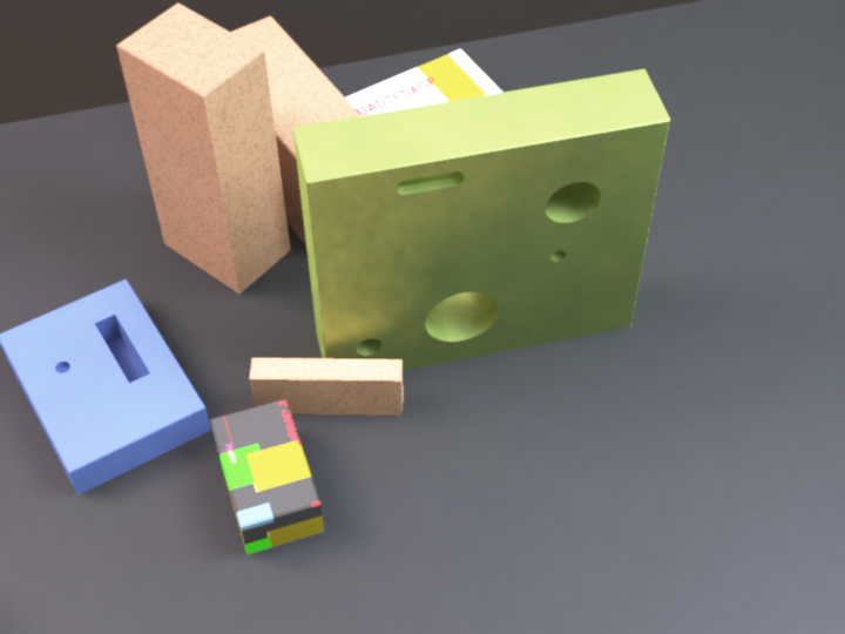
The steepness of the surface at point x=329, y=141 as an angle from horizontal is 0 degrees.
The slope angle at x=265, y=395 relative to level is 90 degrees.
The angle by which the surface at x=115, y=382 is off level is 0 degrees.
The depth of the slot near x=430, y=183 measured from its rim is 0.5cm.
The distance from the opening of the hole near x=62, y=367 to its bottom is 0.4cm.
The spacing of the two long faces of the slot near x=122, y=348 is 1.0cm.
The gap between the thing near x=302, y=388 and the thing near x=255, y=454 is 0.8cm.
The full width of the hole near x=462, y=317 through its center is 3.5cm.
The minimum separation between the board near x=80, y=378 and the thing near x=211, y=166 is 3.6cm.
